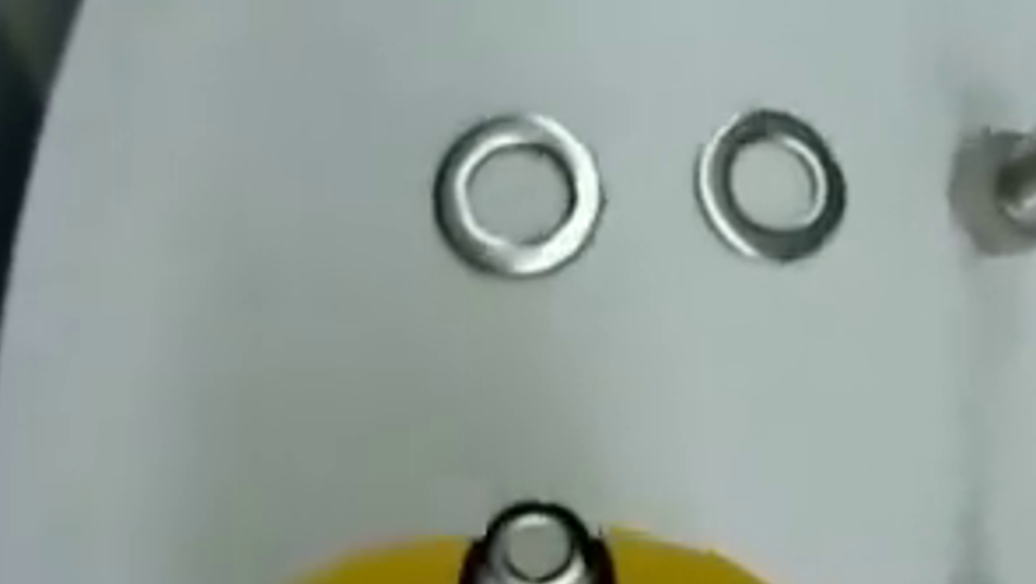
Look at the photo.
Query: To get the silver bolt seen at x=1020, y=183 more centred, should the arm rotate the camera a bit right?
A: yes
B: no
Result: A
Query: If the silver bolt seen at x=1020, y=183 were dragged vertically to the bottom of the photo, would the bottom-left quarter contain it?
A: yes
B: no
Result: B
